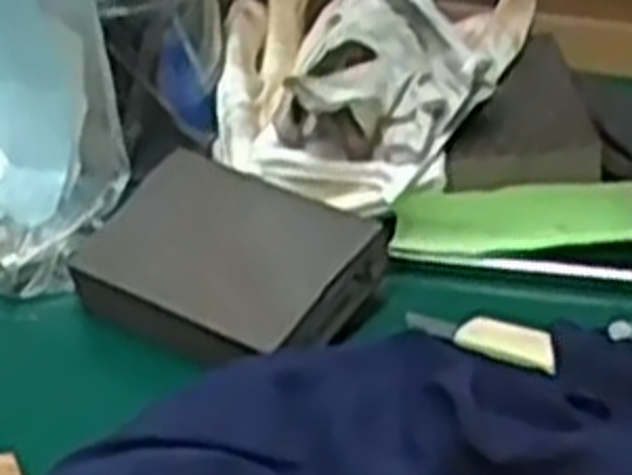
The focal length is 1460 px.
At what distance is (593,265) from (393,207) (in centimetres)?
8.1

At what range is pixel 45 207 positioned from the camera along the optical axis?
0.58 m

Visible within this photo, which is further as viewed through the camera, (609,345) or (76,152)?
(76,152)

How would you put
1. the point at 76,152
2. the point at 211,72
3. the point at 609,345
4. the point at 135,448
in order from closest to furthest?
1. the point at 135,448
2. the point at 609,345
3. the point at 76,152
4. the point at 211,72

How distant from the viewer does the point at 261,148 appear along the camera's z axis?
60.0 cm

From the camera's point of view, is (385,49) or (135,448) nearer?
(135,448)

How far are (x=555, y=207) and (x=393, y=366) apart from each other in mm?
145

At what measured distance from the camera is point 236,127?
613mm

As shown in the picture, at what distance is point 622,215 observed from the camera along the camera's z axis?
57.6 cm

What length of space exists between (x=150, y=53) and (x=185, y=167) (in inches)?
2.71

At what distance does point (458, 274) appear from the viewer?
567 millimetres

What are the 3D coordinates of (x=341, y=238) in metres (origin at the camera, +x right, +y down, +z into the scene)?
(0.009, 0.000, 0.525)

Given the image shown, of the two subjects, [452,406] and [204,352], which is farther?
[204,352]

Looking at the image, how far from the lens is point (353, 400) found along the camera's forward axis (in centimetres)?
45.7

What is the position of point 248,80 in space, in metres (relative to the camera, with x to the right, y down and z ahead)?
(-0.029, -0.067, 0.630)

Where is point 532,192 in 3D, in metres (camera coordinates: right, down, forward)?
(0.085, -0.018, 0.576)

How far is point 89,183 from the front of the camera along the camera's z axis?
0.59m

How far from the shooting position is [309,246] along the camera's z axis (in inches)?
20.72

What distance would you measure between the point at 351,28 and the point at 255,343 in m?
0.17

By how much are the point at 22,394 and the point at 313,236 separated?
11.9 cm

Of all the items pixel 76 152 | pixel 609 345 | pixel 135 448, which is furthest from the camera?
pixel 76 152

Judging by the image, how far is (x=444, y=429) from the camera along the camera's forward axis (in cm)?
45.0

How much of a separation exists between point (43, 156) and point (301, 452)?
0.20m
